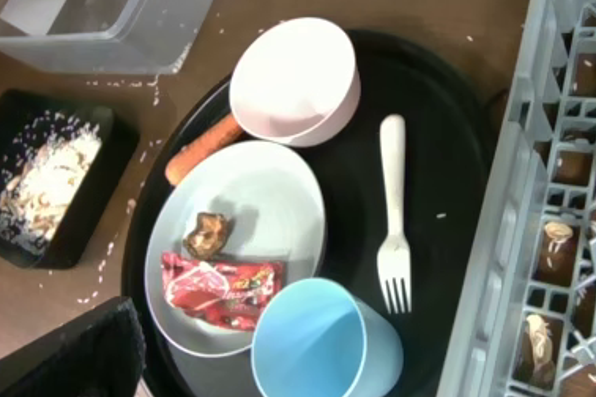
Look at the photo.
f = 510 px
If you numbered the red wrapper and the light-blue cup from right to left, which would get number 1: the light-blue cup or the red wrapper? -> The light-blue cup.
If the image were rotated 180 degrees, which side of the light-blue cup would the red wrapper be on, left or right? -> Right.
